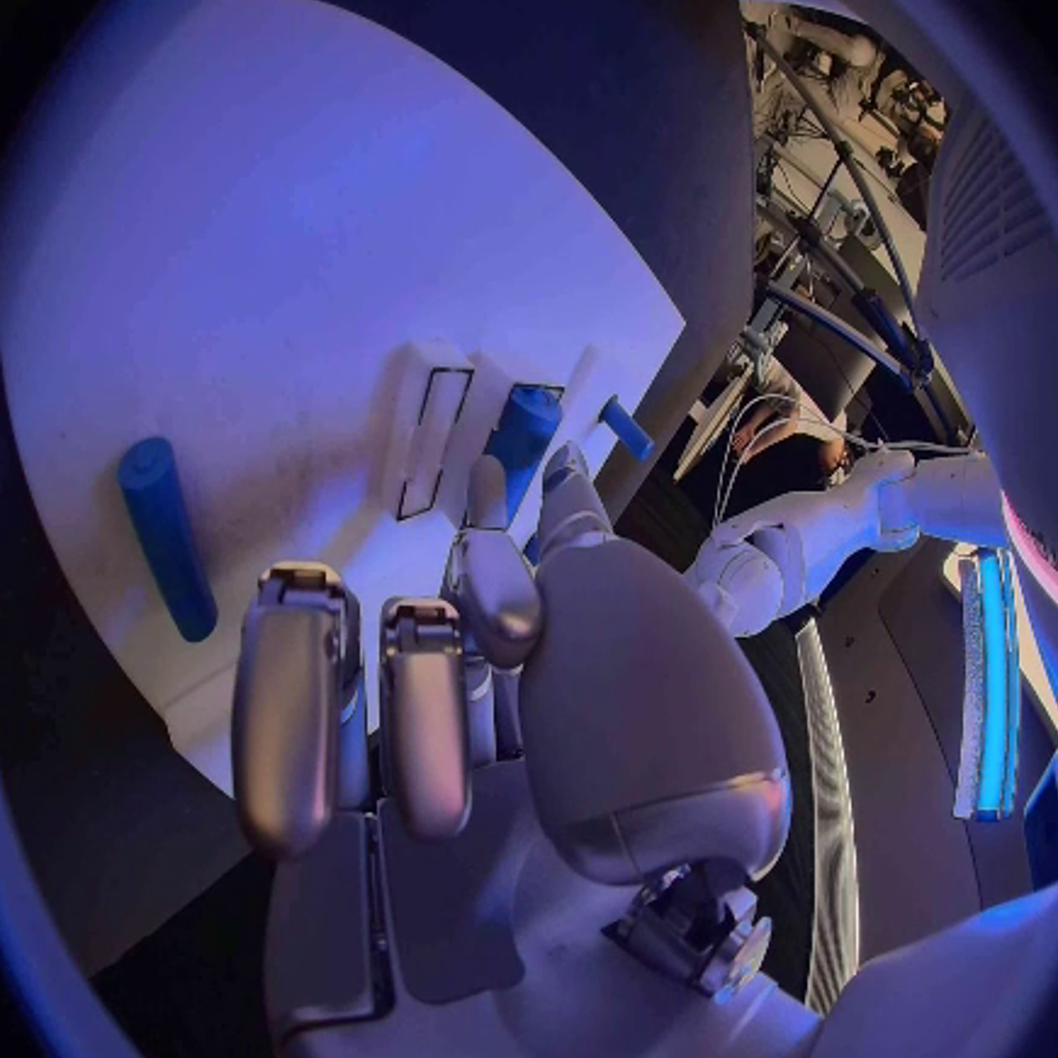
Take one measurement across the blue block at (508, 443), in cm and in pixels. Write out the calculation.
True size ≈ 2.2 cm
Endpoints: (489, 435), (540, 458)
Size in the image = sqrt((540 - 489)^2 + (458 - 435)^2) = 56 px
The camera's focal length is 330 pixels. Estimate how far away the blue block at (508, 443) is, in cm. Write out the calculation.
Distance = focal length * true size / size in the image = 330 * 2.2 / 56 = 13.0 cm
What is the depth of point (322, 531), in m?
0.106
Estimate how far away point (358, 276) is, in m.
0.063
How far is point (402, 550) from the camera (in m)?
0.157
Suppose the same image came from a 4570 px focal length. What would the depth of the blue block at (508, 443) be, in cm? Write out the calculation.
Distance = focal length * true size / size in the image = 4570 * 2.2 / 56 = 179.5 cm
